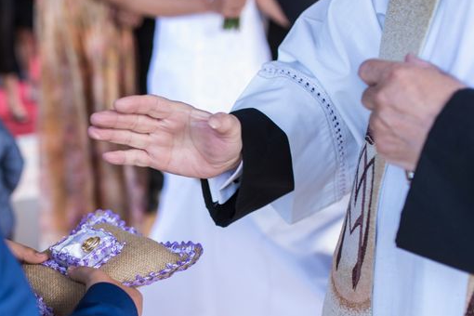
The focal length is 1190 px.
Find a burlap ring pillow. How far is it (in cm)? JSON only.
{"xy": [108, 256], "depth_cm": 136.9}
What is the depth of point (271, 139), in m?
1.502
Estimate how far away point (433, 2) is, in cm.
135.2
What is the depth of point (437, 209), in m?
1.248
